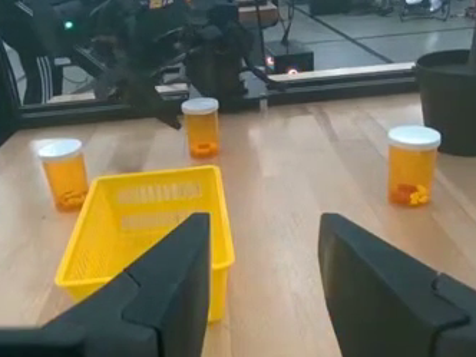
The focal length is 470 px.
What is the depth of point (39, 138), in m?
0.709
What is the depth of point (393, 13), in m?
4.412
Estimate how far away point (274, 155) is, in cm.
57.3
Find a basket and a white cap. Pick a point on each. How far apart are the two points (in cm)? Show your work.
Basket: pixel (141, 204), depth ≈ 41.5 cm
White cap: pixel (412, 136), depth ≈ 42.3 cm
Offset in the image plane ≈ 25.2 cm
Depth offset = 42.3 − 41.5 = 0.8 cm
Distance = √(offset in the image plane² + depth offset²) = √(25.2² + 0.8²) = 25.2 cm
